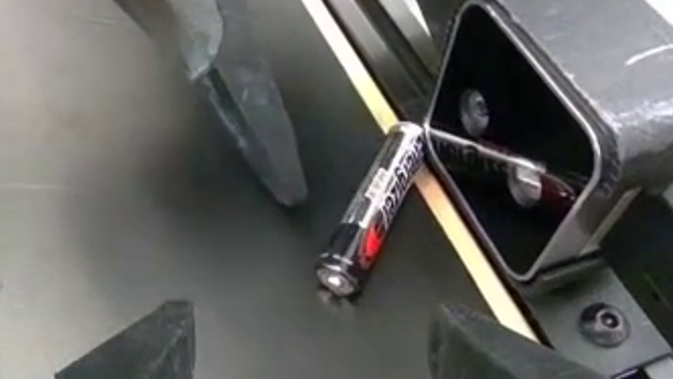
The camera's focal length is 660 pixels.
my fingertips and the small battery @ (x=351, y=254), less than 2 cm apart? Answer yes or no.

no

